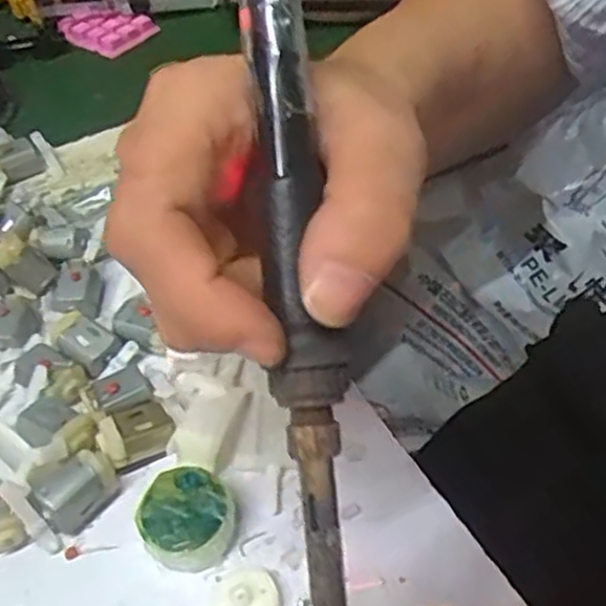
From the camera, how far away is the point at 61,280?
356 millimetres

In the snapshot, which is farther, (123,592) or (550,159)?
(550,159)

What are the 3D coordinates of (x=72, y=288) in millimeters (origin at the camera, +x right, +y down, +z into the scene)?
(-104, -7, 350)

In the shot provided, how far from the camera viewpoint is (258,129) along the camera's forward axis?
192mm

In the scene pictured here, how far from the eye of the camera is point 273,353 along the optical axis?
0.567 ft

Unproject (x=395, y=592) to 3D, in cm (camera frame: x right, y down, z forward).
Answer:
(3.1, 9.8, 26.4)

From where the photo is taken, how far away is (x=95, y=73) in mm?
509

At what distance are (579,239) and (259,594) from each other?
0.628 m

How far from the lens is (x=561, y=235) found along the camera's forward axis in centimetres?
77.8

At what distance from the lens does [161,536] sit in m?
0.265

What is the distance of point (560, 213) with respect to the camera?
767 millimetres

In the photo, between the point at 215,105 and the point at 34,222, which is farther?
the point at 34,222

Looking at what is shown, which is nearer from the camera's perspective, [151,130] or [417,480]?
[151,130]

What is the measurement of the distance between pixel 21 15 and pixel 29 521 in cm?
41.2

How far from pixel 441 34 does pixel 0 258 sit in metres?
0.211

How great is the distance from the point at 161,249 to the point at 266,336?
30 millimetres

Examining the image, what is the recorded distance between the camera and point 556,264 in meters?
0.801

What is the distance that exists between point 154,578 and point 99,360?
95mm

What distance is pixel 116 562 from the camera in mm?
276

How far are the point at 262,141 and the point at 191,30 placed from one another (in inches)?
15.85

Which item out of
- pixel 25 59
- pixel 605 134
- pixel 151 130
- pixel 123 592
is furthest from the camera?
pixel 605 134

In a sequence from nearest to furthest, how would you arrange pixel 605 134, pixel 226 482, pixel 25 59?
pixel 226 482, pixel 25 59, pixel 605 134

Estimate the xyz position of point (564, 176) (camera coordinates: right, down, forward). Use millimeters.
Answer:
(252, -122, 750)
